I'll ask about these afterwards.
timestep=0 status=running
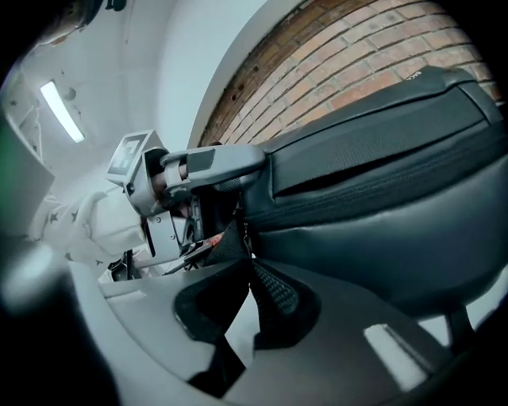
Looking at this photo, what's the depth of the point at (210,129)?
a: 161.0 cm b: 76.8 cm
b: 76.8 cm
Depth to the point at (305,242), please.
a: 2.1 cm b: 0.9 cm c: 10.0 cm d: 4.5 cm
c: 10.0 cm
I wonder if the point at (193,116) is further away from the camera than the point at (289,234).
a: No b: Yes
b: Yes
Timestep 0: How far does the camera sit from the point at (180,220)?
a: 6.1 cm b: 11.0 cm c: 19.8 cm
b: 11.0 cm
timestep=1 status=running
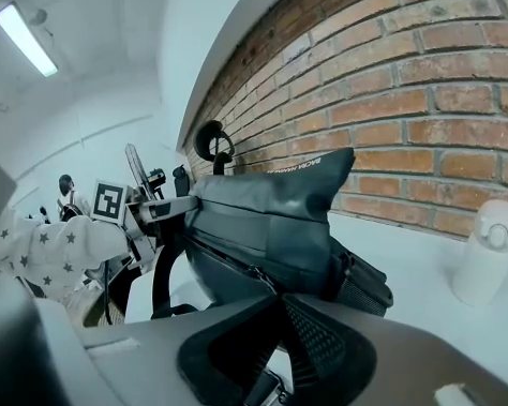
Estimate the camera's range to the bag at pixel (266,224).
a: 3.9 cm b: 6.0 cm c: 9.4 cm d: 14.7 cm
d: 14.7 cm
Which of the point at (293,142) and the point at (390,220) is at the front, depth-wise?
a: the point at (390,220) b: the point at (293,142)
a: the point at (390,220)
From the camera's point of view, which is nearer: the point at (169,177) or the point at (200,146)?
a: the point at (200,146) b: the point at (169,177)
a: the point at (200,146)
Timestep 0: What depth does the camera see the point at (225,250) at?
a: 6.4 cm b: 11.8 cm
b: 11.8 cm
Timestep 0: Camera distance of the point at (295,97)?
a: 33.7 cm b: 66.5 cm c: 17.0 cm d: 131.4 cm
a: 33.7 cm
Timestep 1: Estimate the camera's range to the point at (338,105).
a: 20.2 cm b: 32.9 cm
b: 32.9 cm
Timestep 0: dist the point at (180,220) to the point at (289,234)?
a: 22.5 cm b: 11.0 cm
b: 11.0 cm
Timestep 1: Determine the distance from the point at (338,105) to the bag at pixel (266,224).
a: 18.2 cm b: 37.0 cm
b: 37.0 cm
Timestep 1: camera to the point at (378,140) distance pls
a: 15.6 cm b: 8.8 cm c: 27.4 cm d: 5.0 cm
c: 27.4 cm
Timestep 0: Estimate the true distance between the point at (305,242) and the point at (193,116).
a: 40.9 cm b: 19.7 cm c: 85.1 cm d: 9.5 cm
c: 85.1 cm
